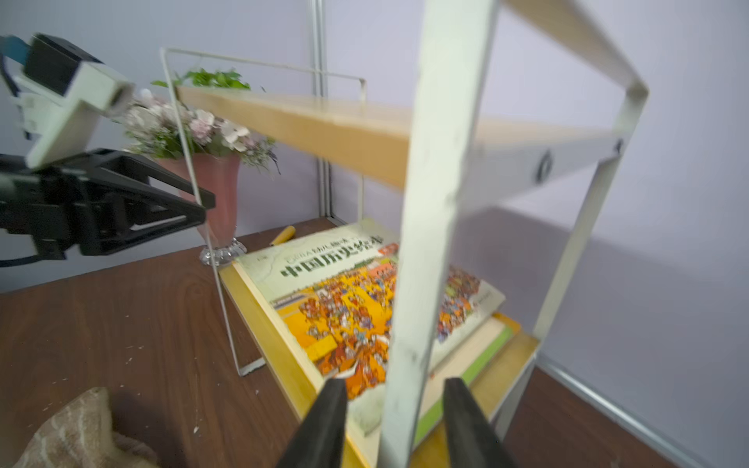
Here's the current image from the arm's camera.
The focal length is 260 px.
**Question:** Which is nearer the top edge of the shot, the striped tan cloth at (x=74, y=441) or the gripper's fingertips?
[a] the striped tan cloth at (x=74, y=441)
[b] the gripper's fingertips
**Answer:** [b] the gripper's fingertips

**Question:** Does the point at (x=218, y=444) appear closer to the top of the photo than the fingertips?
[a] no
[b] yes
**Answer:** [a] no

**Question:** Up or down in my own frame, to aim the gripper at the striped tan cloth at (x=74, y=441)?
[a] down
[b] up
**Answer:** [a] down

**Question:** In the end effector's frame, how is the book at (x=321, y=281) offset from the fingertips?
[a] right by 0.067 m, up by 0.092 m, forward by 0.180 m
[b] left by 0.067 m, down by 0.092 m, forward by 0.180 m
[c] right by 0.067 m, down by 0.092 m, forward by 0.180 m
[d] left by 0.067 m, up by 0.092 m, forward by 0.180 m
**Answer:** [b] left by 0.067 m, down by 0.092 m, forward by 0.180 m

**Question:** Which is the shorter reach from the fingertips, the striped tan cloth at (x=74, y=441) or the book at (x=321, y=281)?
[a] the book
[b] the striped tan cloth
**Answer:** [a] the book

